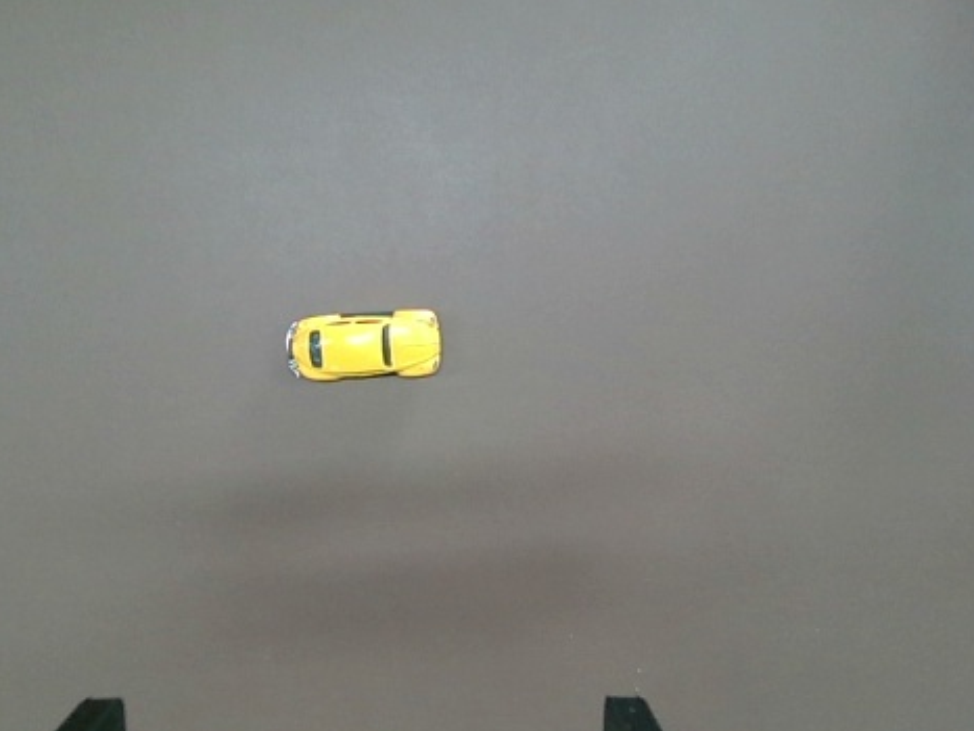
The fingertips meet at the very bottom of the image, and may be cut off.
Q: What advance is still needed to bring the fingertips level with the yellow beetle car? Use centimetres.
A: 41.1 centimetres
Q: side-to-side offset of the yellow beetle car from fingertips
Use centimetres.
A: Left: 3.2 centimetres
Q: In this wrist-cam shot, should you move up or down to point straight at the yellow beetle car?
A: Up
